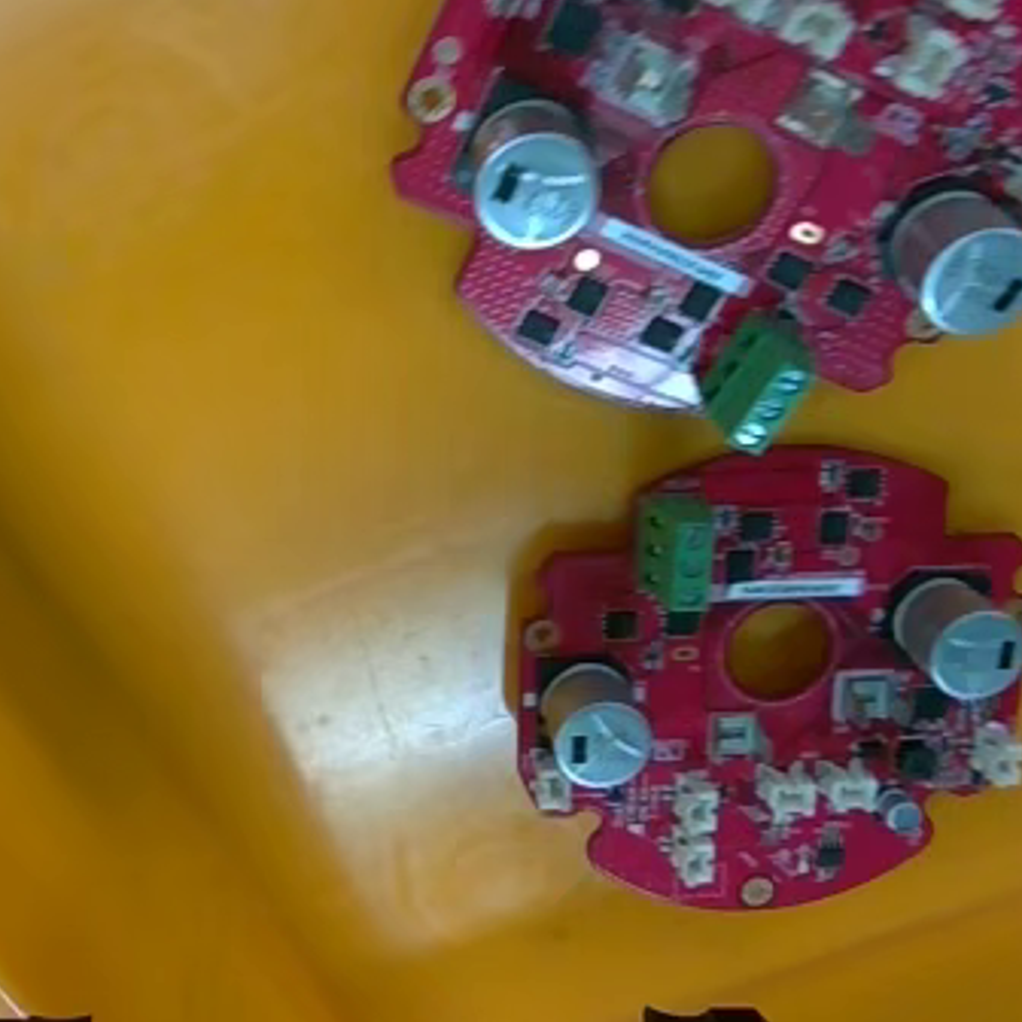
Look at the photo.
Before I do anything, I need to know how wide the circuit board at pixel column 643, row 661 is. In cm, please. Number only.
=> 8.2
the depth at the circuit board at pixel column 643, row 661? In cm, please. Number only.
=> 20.8
